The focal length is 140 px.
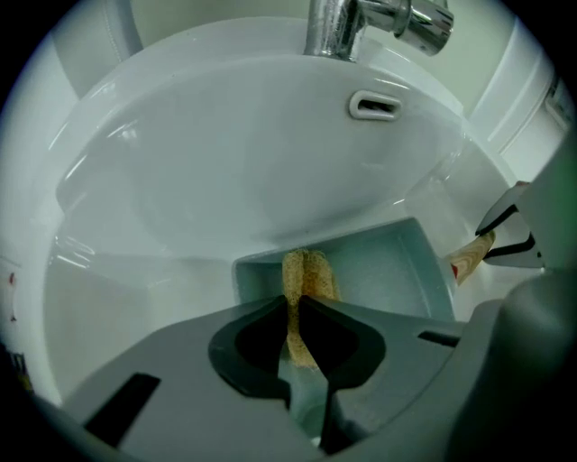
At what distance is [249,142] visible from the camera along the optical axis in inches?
2.38

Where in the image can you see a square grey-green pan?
[387,270]

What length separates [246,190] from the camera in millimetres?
82

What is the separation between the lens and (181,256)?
100mm

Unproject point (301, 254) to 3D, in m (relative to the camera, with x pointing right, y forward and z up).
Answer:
(0.009, 0.112, -0.021)

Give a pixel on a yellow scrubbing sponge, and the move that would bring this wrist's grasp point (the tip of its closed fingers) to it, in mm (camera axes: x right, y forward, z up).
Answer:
[305, 290], offset (4, -3, 4)

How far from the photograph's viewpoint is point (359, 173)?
0.108 m

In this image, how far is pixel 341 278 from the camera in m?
0.127

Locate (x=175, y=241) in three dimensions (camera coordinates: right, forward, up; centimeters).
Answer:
(-8.9, 8.7, -0.9)

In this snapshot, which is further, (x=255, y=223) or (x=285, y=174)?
(x=255, y=223)

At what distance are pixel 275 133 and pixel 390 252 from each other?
16.6 cm

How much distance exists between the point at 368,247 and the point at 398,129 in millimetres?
121

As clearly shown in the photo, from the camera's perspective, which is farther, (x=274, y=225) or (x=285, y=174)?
(x=274, y=225)

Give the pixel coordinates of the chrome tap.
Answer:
(361, 22)

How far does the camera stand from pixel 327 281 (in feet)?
0.367

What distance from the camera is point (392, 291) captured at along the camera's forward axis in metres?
0.121

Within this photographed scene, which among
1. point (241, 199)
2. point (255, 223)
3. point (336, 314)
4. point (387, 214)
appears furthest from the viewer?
point (387, 214)

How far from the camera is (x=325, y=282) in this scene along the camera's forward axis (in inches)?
4.39

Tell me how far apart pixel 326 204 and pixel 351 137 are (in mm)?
60

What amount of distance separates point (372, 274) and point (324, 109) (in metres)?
0.150
